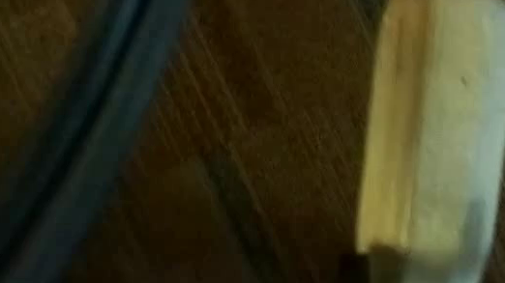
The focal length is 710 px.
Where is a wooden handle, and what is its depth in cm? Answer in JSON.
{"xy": [447, 42], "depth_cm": 16.9}
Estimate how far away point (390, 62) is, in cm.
17.8
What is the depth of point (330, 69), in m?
1.032
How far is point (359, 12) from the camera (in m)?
1.027
